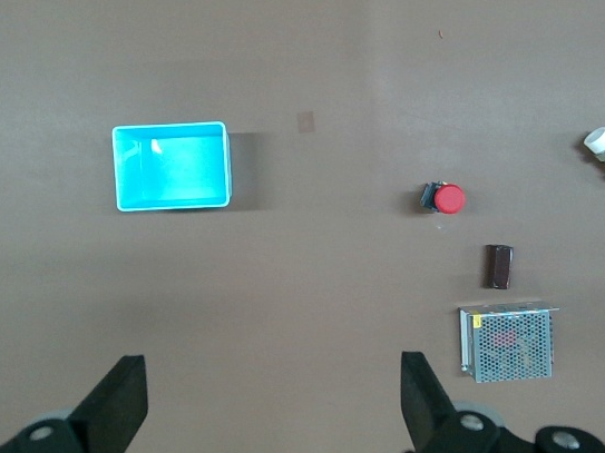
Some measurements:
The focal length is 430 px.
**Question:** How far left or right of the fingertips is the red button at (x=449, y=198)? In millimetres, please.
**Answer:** Right 195 mm

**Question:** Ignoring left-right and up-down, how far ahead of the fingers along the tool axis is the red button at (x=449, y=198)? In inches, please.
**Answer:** About 15.3 in

